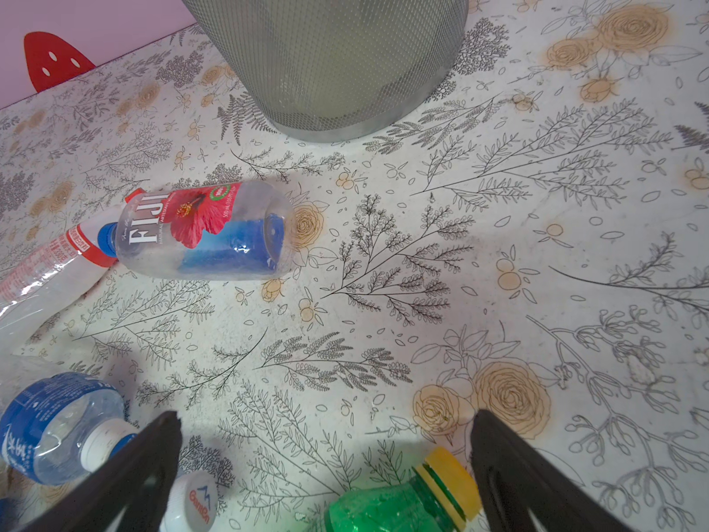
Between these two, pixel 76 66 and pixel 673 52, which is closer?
pixel 673 52

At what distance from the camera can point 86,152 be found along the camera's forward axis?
0.378 meters

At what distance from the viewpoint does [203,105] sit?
34.2cm

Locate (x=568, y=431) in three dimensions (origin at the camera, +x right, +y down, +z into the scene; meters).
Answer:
(0.113, 0.082, 0.172)

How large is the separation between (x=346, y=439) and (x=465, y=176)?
0.193 metres

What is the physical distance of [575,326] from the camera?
0.186 metres

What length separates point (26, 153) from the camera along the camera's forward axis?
0.423m

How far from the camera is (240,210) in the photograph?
19.1cm

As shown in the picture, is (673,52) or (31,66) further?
(31,66)

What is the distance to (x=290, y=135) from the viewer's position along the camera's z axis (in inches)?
11.11

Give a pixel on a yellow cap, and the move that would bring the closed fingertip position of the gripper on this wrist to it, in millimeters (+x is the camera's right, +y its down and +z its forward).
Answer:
(453, 482), offset (57, 50, 58)

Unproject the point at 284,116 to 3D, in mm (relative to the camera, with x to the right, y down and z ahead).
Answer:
(-63, -122, 254)

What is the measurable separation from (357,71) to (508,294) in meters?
0.172

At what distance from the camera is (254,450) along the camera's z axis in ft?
0.670

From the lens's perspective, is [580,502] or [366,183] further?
[366,183]

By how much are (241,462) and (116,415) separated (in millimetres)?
109

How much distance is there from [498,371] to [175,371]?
0.796 feet

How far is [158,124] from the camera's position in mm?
353

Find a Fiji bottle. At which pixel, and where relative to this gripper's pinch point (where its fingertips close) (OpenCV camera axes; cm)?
(205, 230), offset (-9.2, -7.2, 9.6)
